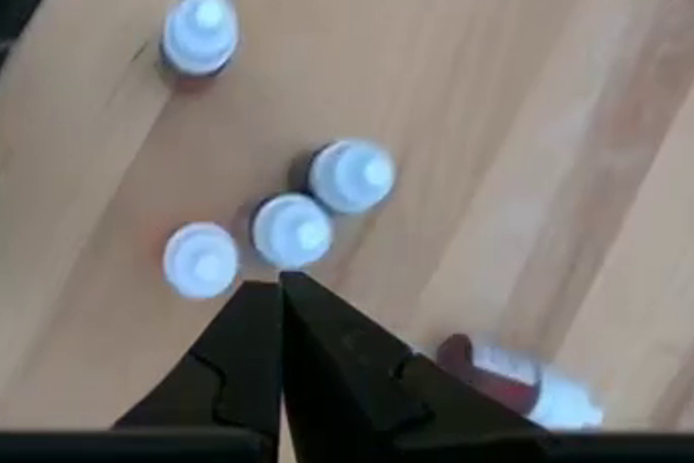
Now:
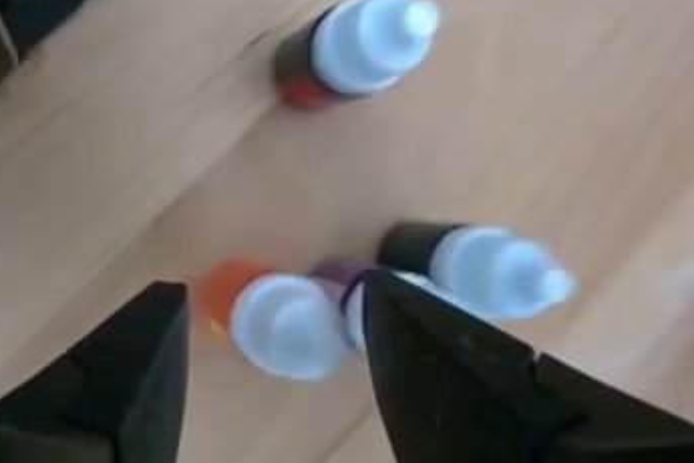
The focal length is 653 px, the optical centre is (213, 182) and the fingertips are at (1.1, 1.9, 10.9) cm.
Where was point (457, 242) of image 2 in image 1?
[318, 162]
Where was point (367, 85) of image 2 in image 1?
[210, 66]
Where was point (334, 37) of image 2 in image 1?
[170, 42]
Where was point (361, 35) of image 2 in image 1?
[179, 38]
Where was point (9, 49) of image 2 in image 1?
out of view
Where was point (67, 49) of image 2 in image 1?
out of view
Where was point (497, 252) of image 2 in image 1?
[338, 161]
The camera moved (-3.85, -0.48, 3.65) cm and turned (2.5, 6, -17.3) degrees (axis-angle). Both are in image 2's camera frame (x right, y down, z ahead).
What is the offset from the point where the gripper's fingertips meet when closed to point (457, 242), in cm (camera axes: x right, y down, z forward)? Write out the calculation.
In image 1: (318, 162)
Lens distortion: small
Without the rotation = (318, 162) rotated by (-2.5, -6, 17.3) degrees = (247, 212)
Parallax in x = 247 - 457 = -210 px
Pixels from centre = 247 - 213 = 34 px
Depth = (focal length · move right - pixels from centre · move ahead) / parallax = (653 · (-3.85) - 34 · 3.65) / (-210) = (-2514.05 - 124.1) / (-210) = -2638.15 / (-210) = 12.6 cm
Right of the camera = (x - centre x) · depth / focal length = (457 - 213) · 12.6 / 653 = 4.7 cm
Down from the camera = (y - centre y) · depth / focal length = (242 - 182) · 12.6 / 653 = 1.2 cm
Offset = (right, down, depth) - fingertips = (4.7, 1.2, 12.6) - (1.1, 1.9, 10.9) = (3.6, -0.7, 1.7) cm
Would closing now pinch that exact spot? no
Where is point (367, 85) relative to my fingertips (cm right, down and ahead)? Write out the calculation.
In image 1: (210, 66)
Lens distortion: small
Without the rotation = (210, 66) rotated by (-2.5, -6, 17.3) degrees = (173, 89)
Parallax in x = 173 - 367 = -194 px
Pixels from centre = 173 - 213 = -40 px
Depth = (focal length · move right - pixels from centre · move ahead) / parallax = (653 · (-3.85) - (-40) · 3.65) / (-194) = (-2514.05 - (-146)) / (-194) = -2368.05 / (-194) = 12.2 cm
Right of the camera = (x - centre x) · depth / focal length = (367 - 213) · 12.2 / 653 = 2.9 cm
Down from the camera = (y - centre y) · depth / focal length = (85 - 182) · 12.2 / 653 = -1.8 cm
Offset = (right, down, depth) - fingertips = (2.9, -1.8, 12.2) - (1.1, 1.9, 10.9) = (1.8, -3.7, 1.3) cm
Would closing now pinch that exact spot? no
